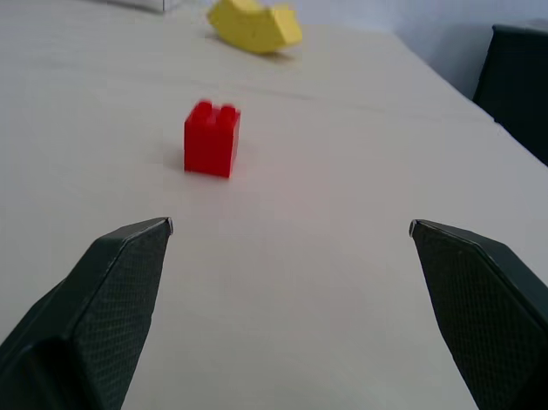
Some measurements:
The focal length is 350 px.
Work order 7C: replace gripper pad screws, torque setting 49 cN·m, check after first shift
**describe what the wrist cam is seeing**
A pale tabletop with a red toy-style block standing on it and a yellow block with a curved underside farther back. Two dark gripper fingers come in from the lower left and right, open with nothing between them. There's also part of a whitish object at the top left edge and something black at the right edge.

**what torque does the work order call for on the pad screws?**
49 cN·m

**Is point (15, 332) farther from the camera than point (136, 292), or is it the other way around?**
Farther: point (136, 292)

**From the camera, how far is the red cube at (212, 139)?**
21.9 centimeters or so.

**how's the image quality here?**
It's a bit soft and grainy, but evenly lit enough to make out the main objects.

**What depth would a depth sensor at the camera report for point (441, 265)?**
8.5 centimeters from the camera.

